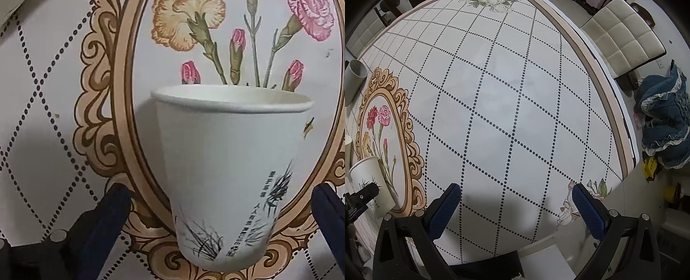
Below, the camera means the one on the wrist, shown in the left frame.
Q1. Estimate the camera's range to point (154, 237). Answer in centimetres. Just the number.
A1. 16.2

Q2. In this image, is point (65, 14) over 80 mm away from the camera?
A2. yes

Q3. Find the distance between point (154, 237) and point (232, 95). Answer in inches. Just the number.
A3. 4.3

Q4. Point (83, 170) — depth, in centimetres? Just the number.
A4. 15.3

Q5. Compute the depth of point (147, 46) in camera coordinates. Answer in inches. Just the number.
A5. 5.4

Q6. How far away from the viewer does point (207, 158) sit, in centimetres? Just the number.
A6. 9.2

